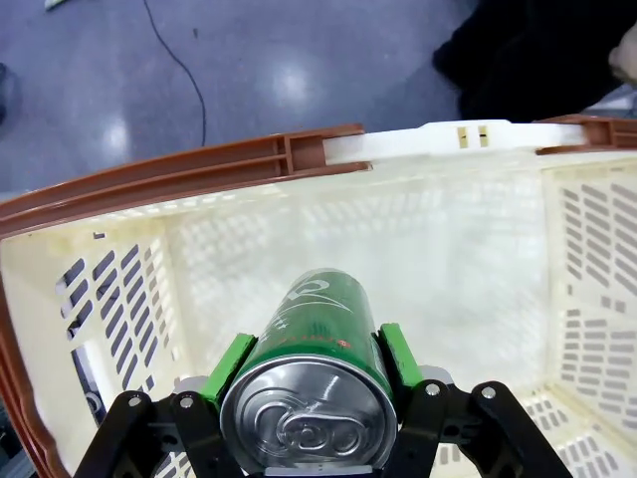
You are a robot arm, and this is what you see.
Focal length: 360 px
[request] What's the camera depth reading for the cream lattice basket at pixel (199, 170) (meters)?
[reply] About 0.093 m.
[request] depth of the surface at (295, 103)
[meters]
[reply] Roughly 0.916 m.
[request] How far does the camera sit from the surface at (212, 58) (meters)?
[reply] Around 0.900 m.
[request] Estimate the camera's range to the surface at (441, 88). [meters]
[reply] Around 0.906 m.
